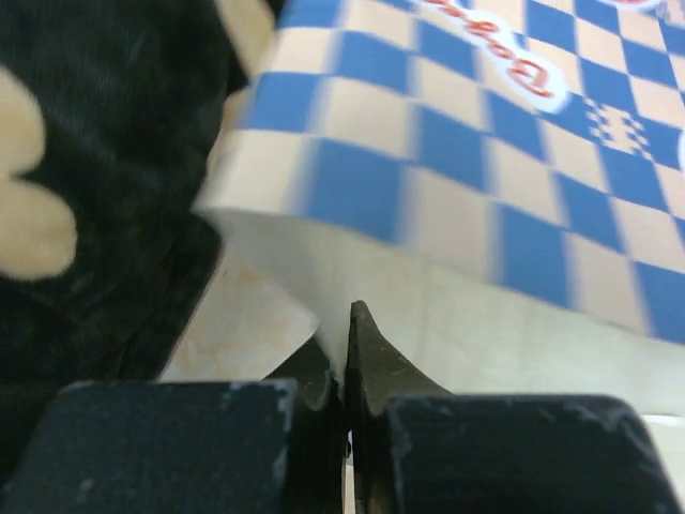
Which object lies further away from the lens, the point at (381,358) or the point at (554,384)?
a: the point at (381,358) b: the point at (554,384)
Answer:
b
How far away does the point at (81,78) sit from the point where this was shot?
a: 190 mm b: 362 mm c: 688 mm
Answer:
a
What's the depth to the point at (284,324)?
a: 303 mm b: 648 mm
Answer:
a
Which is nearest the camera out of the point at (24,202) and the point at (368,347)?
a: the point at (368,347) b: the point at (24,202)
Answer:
a
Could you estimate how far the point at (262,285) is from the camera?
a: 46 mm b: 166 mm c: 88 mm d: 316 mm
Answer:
d
